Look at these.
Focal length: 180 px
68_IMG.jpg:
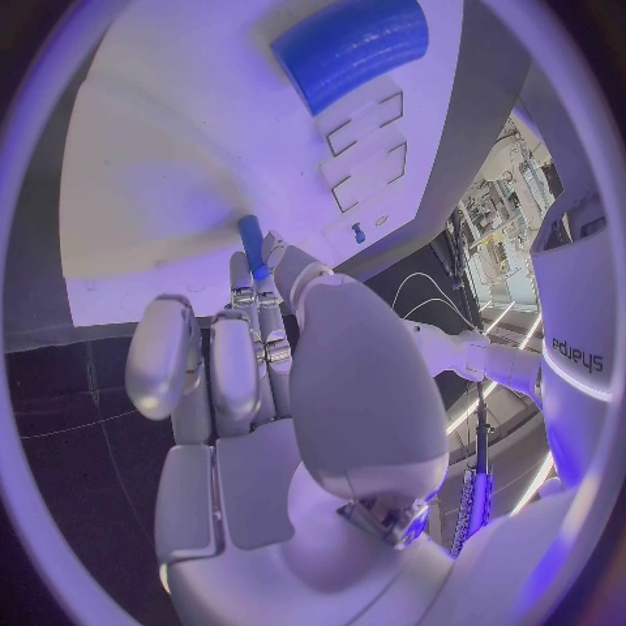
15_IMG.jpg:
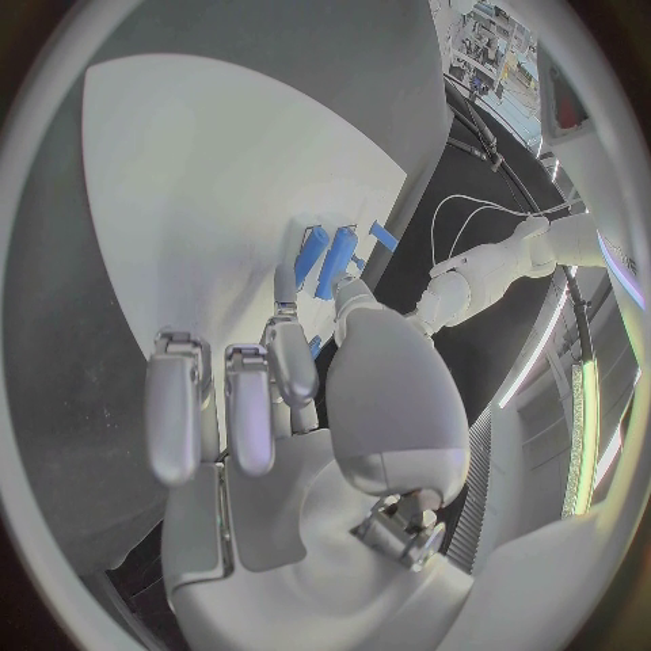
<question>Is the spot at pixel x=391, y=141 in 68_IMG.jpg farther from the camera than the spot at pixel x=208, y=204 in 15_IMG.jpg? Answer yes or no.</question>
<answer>yes</answer>
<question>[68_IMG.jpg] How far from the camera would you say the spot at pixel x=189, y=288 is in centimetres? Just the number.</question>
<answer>18.8</answer>
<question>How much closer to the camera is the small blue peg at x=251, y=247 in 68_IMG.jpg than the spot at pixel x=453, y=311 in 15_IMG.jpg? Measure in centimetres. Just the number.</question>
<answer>19.2</answer>
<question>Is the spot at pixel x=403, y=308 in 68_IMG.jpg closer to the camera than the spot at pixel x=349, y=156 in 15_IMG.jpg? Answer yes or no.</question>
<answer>no</answer>
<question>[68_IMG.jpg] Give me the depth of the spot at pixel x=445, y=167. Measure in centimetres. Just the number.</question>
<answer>17.2</answer>
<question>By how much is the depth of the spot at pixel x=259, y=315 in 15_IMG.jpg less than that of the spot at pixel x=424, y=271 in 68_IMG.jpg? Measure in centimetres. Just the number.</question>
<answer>49.6</answer>
